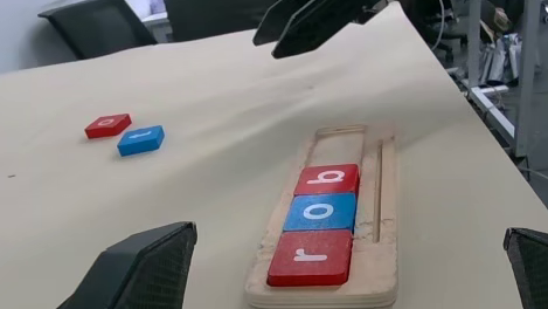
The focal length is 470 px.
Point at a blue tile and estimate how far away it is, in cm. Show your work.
Pixel: (321, 212)
Edges: (288, 212), (355, 211)
Apparent size = √((355 - 288)² + (212 - 211)²) = 67 px
True size ≈ 3.1 cm
Distance = focal length · true size / apparent size = 470 · 3.1 / 67 = 21.7 cm
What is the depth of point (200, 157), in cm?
32.1
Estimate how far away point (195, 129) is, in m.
0.371
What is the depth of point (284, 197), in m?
0.236
